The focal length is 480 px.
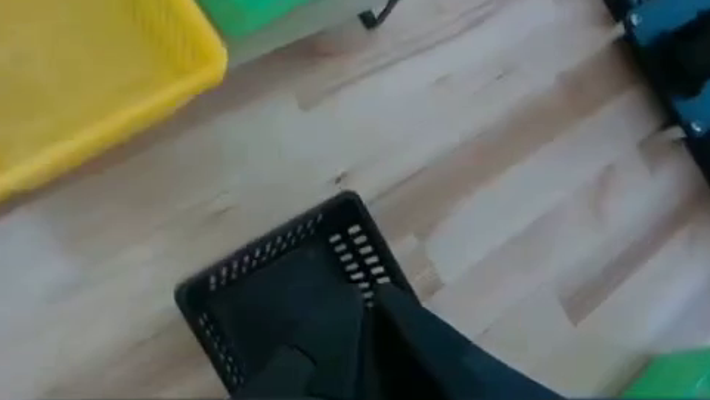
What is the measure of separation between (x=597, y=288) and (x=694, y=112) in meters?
0.195

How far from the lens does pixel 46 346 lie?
0.801 ft

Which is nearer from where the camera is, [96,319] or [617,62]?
[96,319]

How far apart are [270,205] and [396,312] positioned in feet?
0.750

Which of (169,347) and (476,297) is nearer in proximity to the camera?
(169,347)

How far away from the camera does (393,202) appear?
1.122ft

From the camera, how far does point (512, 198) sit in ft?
1.256

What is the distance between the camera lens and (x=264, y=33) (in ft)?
0.913

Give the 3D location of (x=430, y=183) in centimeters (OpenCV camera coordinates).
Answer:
(5.4, -1.1, 35.7)

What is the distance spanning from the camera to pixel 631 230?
42.4 centimetres

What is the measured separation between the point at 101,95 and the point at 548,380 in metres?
0.355

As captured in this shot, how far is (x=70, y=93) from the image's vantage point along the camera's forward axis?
0.235m

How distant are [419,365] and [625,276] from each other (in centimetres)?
40.6

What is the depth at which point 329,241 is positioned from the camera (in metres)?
0.306

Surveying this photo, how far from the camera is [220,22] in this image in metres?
0.230

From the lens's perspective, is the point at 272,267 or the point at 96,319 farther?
the point at 272,267

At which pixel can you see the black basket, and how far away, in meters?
[288, 300], 0.298 meters

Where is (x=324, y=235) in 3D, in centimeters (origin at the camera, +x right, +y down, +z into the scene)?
(-2.0, 2.3, 30.2)
